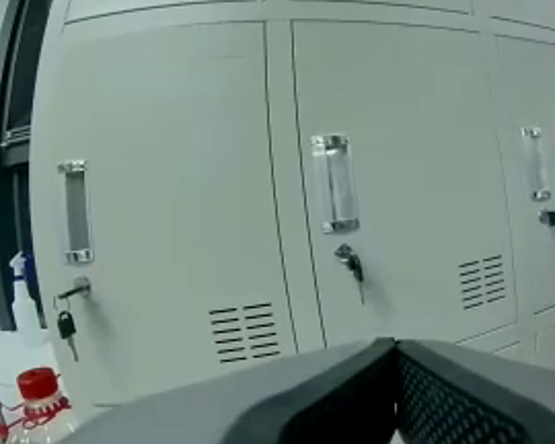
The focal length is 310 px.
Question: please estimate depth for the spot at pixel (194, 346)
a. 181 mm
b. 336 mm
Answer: b.

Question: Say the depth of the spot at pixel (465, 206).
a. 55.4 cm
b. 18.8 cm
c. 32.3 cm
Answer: c.

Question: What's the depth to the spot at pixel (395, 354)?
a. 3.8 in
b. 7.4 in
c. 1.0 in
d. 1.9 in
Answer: a.

